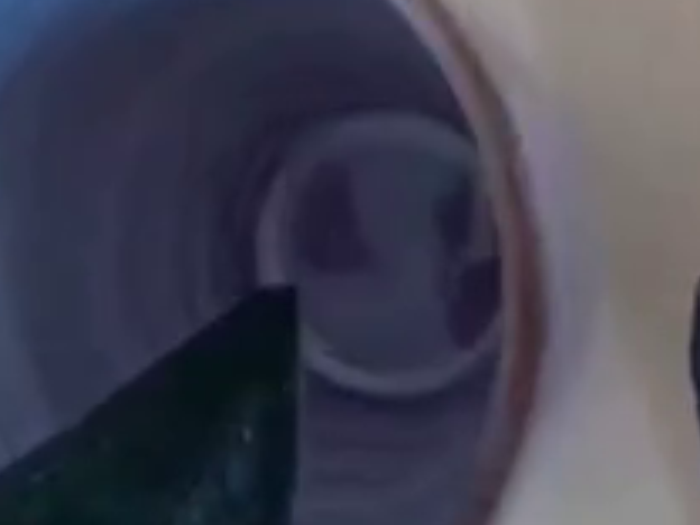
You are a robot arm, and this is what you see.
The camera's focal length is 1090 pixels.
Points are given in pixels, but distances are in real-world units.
The point at (116, 503) and the point at (38, 89) are 83 millimetres apart.
From where the picture was taken, the point at (116, 503) is about 65 millimetres away.
Of the two, the point at (38, 89) and the point at (654, 392), the one nearest the camera is the point at (38, 89).
Measured from the camera, the farther of the point at (287, 153) and the point at (284, 395) is the point at (287, 153).
Measured from the camera, the point at (378, 287) is 198 millimetres away.
From the look of it, the point at (106, 493) is 66 millimetres from the camera.
